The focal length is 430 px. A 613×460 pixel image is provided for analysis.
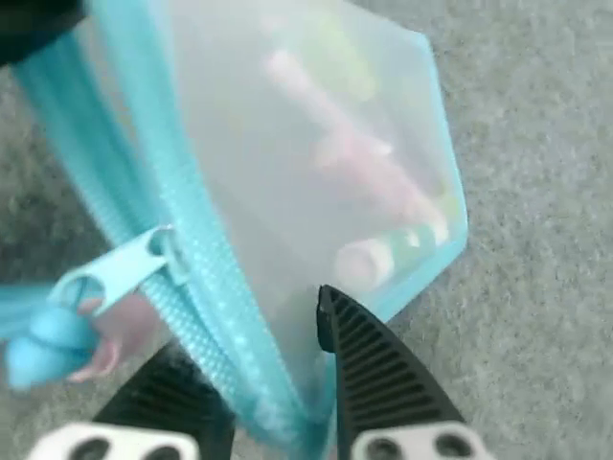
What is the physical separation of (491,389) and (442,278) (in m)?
0.072

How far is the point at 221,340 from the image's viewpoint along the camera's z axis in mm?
94

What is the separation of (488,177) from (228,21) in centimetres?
18.2

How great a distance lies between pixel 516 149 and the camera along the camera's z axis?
0.292 m

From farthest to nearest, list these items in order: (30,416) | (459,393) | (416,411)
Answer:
(459,393) → (30,416) → (416,411)

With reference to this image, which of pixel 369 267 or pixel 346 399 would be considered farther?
pixel 369 267

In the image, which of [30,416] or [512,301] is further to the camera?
[512,301]

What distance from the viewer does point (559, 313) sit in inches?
11.11

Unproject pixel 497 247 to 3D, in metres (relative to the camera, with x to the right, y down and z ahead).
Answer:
(0.115, 0.011, 0.273)

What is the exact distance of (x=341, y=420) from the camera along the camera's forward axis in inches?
3.26

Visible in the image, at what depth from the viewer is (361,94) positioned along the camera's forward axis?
0.238 metres

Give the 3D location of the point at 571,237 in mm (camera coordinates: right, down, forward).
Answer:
(175, 5, 296)

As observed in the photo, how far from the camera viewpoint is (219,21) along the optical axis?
0.217 m

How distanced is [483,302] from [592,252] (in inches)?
3.98

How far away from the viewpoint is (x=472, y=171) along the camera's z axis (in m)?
0.276

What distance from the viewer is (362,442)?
0.247 ft

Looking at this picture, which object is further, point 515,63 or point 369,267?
point 515,63

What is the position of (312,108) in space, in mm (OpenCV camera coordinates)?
(-2, -63, 225)

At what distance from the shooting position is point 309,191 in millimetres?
216

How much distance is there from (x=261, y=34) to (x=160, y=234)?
0.169 m

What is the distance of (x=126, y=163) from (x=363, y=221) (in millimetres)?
148

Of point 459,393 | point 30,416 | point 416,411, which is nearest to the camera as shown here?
point 416,411

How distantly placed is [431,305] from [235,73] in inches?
6.50
